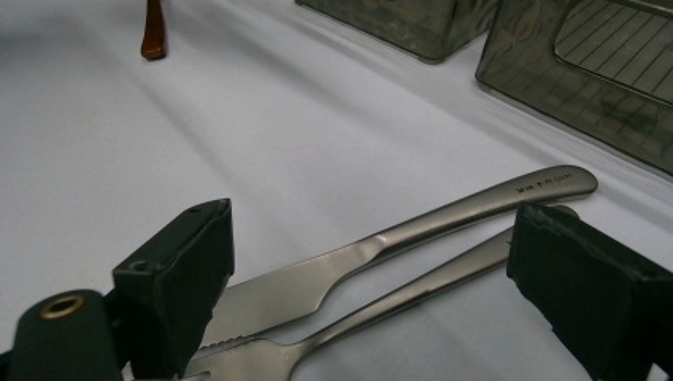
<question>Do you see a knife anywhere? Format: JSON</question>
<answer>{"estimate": true}</answer>
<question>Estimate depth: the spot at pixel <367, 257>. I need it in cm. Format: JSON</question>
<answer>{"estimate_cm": 13.8}</answer>
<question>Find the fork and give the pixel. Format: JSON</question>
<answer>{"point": [413, 292]}</answer>
